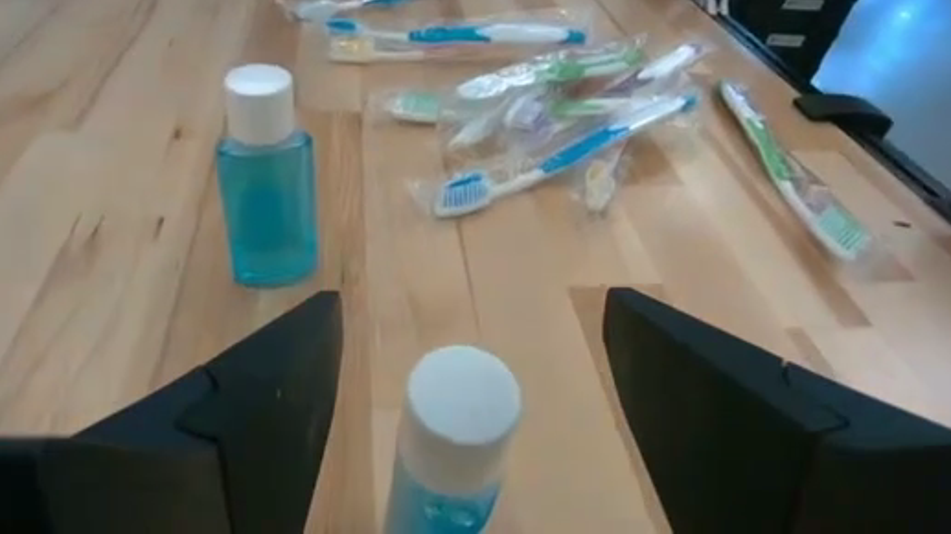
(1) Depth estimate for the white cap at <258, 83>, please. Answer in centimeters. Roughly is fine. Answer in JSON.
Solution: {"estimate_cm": 20}
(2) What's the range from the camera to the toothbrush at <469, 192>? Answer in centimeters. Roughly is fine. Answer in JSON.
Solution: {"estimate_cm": 30}
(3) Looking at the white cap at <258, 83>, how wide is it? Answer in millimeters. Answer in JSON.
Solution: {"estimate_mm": 22}
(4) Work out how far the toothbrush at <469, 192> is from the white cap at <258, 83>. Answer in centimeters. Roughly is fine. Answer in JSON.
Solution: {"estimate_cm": 13}
